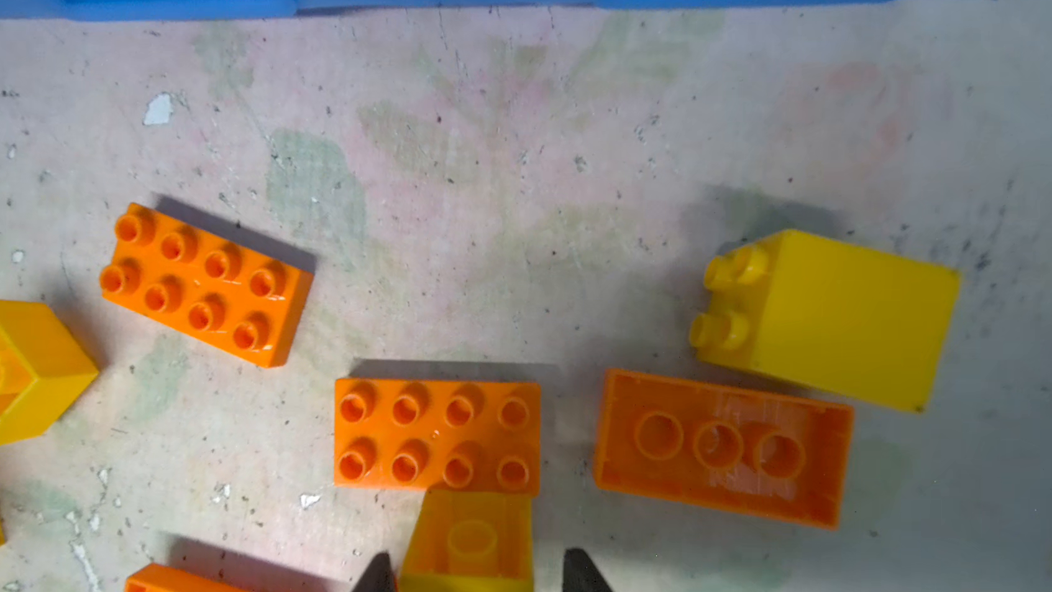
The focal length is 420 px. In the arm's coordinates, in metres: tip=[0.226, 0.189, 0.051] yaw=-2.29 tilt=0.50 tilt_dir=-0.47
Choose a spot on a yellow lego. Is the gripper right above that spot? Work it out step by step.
Yellow lego: at (830, 316)
Going straight down, the gripper lands at: (469, 566)
Offset right in the image ~ 0.083 m
Offset up in the image ~ 0.054 m
Image right, in the arm's axes = (cos(yaw), sin(yaw)) = (cos(-2.29), sin(-2.29)) = (-0.659, -0.752)
Image up, in the arm's axes = (-sin(yaw), cos(yaw)) = (0.752, -0.659)
Move = offset right * image right + offset up * image up = 0.083 * (-0.659, -0.752) + 0.054 * (0.752, -0.659) = (-0.014, -0.098) m
Goal = tip + move = (0.226, 0.189) + (-0.014, -0.098) = (0.212, 0.091) m
Length of the move = sqrt((-0.014)**2 + (-0.098)**2) = 0.099 m
Lined up (within 0.02 m)? 0.099 >= 0.02, so no
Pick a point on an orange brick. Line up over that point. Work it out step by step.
Orange brick: at (706, 445)
Going straight down, the gripper lands at: (469, 566)
Offset right in the image ~ 0.062 m
Offset up in the image ~ 0.020 m
Image right, in the arm's axes = (cos(yaw), sin(yaw)) = (cos(-2.29), sin(-2.29)) = (-0.659, -0.752)
Image up, in the arm's axes = (-sin(yaw), cos(yaw)) = (0.752, -0.659)
Move = offset right * image right + offset up * image up = 0.062 * (-0.659, -0.752) + 0.020 * (0.752, -0.659) = (-0.026, -0.060) m
Goal = tip + move = (0.226, 0.189) + (-0.026, -0.060) = (0.200, 0.129) m
Length of the move = sqrt((-0.026)**2 + (-0.060)**2) = 0.065 m
Lined up before the move (within 0.02 m)? 0.065 >= 0.02, so no
